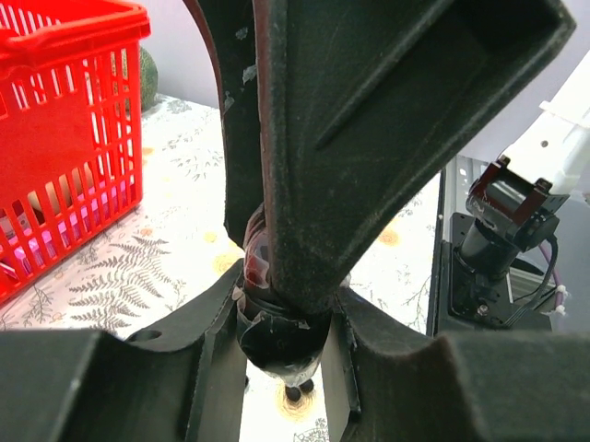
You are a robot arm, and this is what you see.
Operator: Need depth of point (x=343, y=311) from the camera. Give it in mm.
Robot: Approximately 91 mm
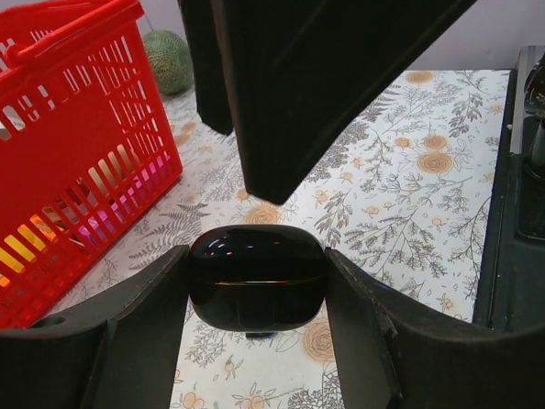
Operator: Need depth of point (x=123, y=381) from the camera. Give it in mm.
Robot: Approximately 75 mm
